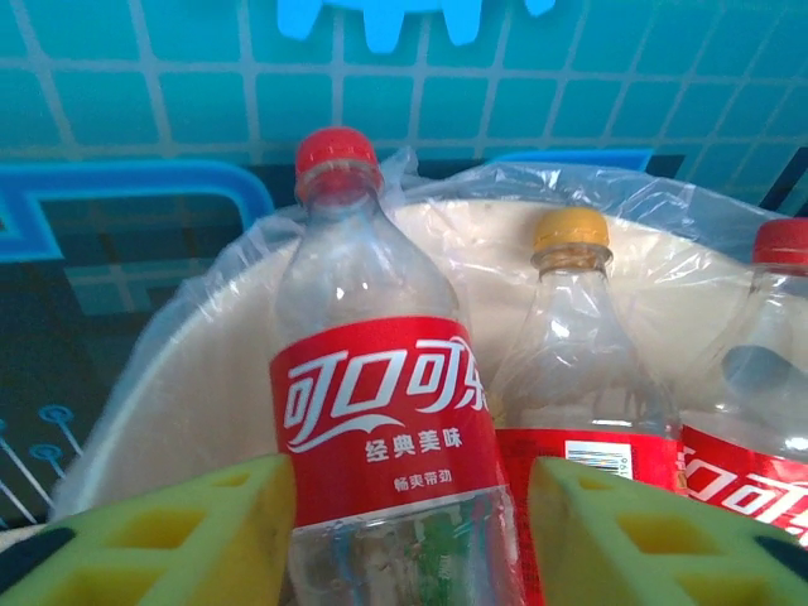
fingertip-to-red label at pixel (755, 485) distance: 135 mm
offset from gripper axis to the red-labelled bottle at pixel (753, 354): Right by 137 mm; down by 35 mm
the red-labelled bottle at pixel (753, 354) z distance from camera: 196 mm
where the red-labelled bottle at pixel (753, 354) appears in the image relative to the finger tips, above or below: Above
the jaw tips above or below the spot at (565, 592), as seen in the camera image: Above
